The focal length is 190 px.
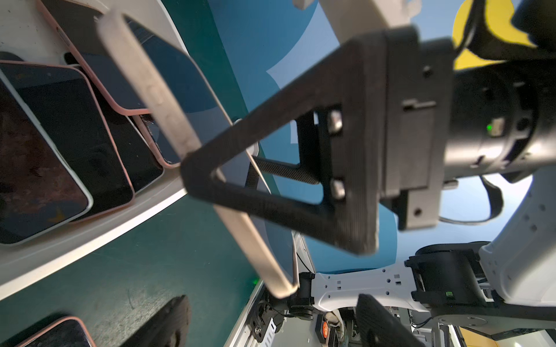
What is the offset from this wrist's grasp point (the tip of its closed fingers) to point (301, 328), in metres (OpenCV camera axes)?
(0.085, 0.374, 0.518)

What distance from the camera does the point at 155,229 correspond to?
290 mm

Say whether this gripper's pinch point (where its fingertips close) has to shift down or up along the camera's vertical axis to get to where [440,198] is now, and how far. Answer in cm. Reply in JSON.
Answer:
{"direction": "up", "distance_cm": 4.6}

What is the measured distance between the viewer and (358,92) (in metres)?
0.061

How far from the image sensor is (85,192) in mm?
195

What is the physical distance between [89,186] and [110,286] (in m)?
0.115

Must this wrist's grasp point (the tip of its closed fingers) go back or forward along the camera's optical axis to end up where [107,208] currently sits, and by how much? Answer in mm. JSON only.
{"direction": "forward", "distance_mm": 122}

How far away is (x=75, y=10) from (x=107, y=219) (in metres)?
0.226

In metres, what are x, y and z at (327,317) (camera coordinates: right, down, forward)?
(0.203, 0.480, 0.750)

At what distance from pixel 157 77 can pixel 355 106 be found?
0.259ft

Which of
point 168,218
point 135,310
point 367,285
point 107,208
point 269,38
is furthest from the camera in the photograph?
point 269,38

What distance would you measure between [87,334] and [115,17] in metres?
0.284

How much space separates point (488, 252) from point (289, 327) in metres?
0.483

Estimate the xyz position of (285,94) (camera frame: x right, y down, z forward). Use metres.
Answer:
(0.004, -0.030, 0.070)

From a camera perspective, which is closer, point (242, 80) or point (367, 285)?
point (367, 285)

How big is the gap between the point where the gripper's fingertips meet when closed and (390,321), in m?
0.049

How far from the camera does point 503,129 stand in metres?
0.083

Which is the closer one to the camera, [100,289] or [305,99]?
[305,99]

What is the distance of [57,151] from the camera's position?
0.614ft

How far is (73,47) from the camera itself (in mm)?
213

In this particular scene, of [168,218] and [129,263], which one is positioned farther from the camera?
[168,218]

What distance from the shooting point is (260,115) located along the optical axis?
0.074 metres

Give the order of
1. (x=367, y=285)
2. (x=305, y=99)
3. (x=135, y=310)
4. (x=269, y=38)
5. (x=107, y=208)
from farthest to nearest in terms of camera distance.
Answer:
(x=269, y=38), (x=367, y=285), (x=135, y=310), (x=107, y=208), (x=305, y=99)

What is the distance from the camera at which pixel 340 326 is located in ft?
2.583

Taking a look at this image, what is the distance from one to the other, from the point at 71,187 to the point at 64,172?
1.4 cm

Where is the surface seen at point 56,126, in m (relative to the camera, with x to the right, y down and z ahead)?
(-0.216, -0.054, 0.192)

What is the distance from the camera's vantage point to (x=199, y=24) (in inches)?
18.10
